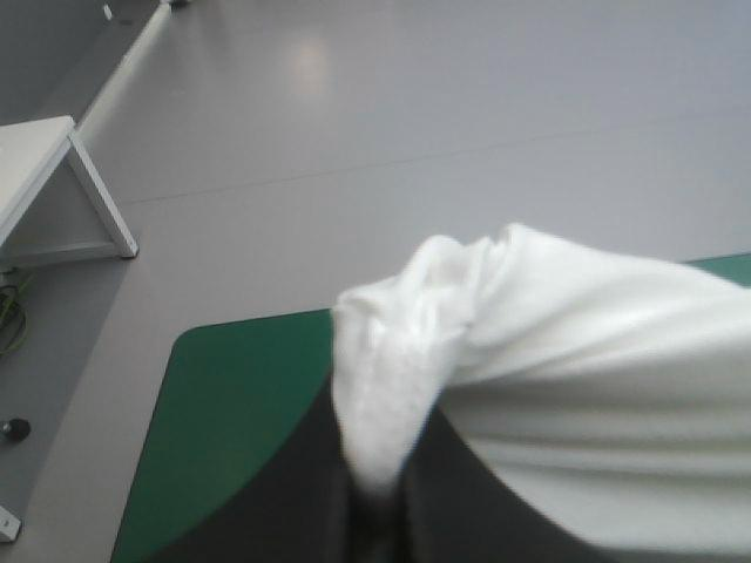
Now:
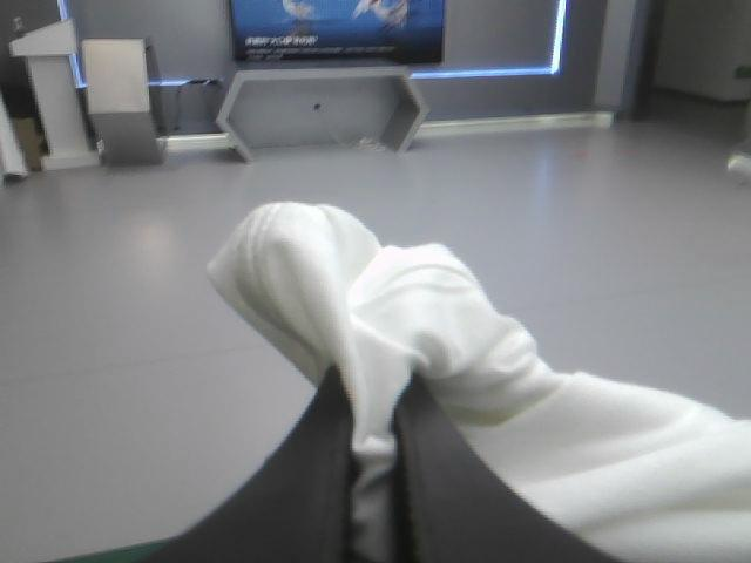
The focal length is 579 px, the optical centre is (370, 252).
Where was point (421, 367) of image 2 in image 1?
moved
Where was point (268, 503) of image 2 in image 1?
on the gripper
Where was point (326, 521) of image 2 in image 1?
on the gripper
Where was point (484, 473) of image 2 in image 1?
on the gripper
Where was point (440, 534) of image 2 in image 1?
on the gripper
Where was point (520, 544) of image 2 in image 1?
on the gripper
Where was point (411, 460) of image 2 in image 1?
on the gripper
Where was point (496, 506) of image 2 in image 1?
on the gripper
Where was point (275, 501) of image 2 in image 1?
on the gripper
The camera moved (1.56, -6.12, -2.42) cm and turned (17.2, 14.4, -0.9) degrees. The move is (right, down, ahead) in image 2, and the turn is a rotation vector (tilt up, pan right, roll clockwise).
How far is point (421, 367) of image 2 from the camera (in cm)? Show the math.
In image 1: it moved, so can't triangulate
Estimated depth ~ 13.1 cm
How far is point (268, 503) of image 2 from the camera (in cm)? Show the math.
In image 1: it moves with the camera, so can't triangulate
Estimated depth ~ 7.0 cm
